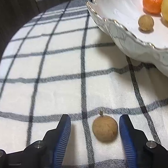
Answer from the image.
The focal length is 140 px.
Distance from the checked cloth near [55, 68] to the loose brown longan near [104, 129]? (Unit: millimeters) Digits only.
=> 112
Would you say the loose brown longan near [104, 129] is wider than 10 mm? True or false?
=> True.
